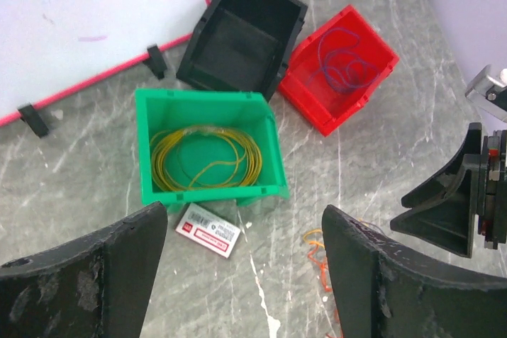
<question>Tell me the x, y, z offset in centimeters from the gripper's fingertips to the neat yellow coil, along camera axes x right, y down, z forward.</question>
<answer>[-3.0, -6.7, 25.2]</answer>
